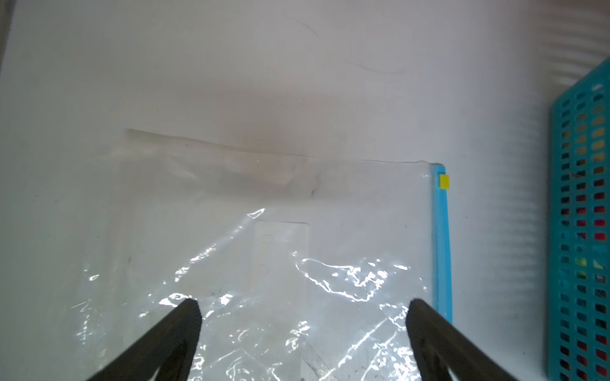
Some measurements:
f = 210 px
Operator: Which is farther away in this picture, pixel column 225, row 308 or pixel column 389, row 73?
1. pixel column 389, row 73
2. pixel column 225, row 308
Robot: 1
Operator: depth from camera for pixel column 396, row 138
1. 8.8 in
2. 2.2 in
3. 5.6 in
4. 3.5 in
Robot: 1
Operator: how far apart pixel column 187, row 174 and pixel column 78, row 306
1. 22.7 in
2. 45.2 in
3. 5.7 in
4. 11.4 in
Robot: 3
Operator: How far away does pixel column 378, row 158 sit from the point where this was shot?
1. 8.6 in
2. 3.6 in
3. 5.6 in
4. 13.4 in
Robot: 1
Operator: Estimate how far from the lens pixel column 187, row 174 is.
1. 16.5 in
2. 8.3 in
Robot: 2
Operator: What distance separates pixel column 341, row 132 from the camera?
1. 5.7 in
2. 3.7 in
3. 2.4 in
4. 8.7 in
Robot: 4
